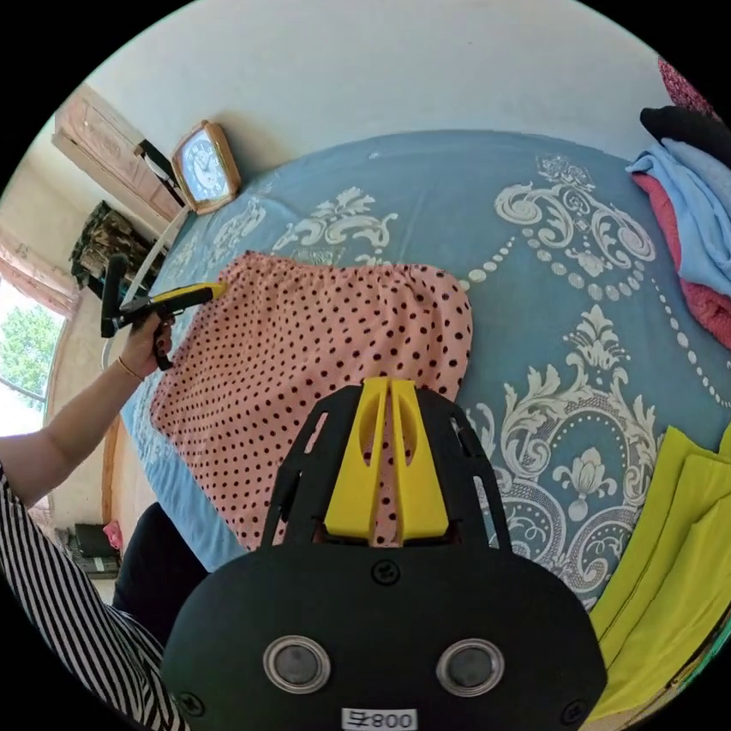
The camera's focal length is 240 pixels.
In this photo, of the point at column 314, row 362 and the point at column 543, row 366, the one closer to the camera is the point at column 543, row 366.
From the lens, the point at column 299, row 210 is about 0.366 metres away.
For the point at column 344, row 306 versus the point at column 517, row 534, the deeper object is the point at column 344, row 306.
